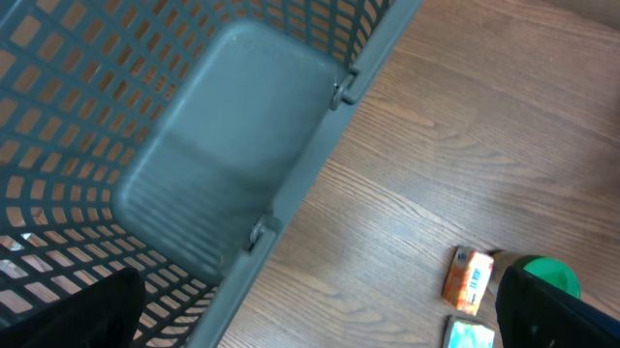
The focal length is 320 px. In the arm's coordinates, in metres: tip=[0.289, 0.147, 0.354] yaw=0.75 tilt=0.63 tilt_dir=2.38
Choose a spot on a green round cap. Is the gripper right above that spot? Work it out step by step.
Green round cap: pixel (545, 267)
Spot straight below the gripper: (322, 241)
Gap right in the image: about 0.251 m
Gap up in the image: about -0.024 m
Image right, in the arm's axes = (cos(yaw), sin(yaw)) = (cos(0.75), sin(0.75)) = (0.732, 0.682)
Image up, in the arm's axes = (-sin(yaw), cos(yaw)) = (-0.682, 0.732)
Move = gap right * image right + gap up * image up = 0.251 * (0.732, 0.682) + (-0.024) * (-0.682, 0.732) = (0.200, 0.154) m
Goal = tip + move = (0.289, 0.147) + (0.200, 0.154) = (0.489, 0.301) m
Length of the move = sqrt(0.200^2 + 0.154^2) = 0.252 m
Lined up (within 0.02 m)? 0.252 >= 0.02, so no
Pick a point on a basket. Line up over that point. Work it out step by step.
Basket: pixel (179, 101)
Spot straight below the gripper: (322, 241)
Gap right in the image: about -0.210 m
Gap up in the image: about 0.203 m
Image right, in the arm's axes = (cos(yaw), sin(yaw)) = (cos(0.75), sin(0.75)) = (0.732, 0.682)
Image up, in the arm's axes = (-sin(yaw), cos(yaw)) = (-0.682, 0.732)
Move = gap right * image right + gap up * image up = -0.210 * (0.732, 0.682) + 0.203 * (-0.682, 0.732) = (-0.292, 0.005) m
Goal = tip + move = (0.289, 0.147) + (-0.292, 0.005) = (-0.003, 0.152) m
Length of the move = sqrt((-0.292)^2 + 0.005^2) = 0.292 m
Lined up before the move (within 0.02 m)? 0.292 >= 0.02, so no
